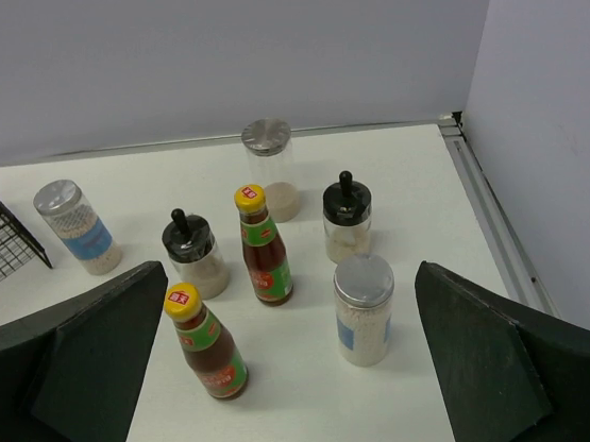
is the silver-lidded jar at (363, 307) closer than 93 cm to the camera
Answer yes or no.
yes
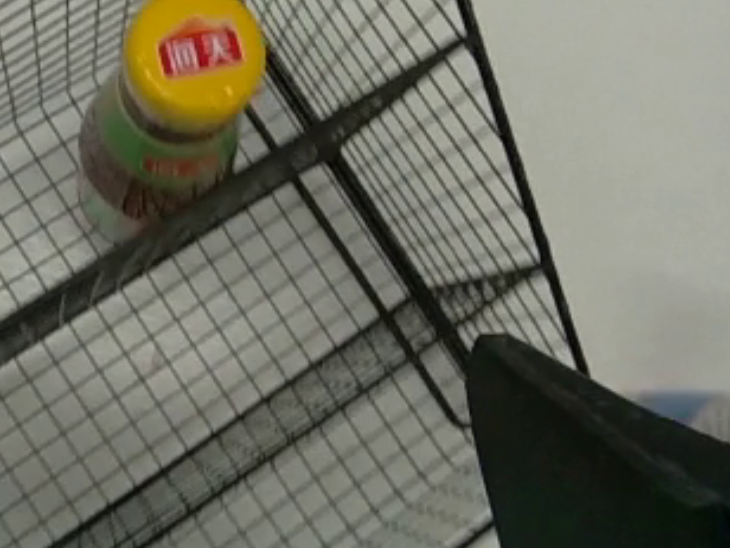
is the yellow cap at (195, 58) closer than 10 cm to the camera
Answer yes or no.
no
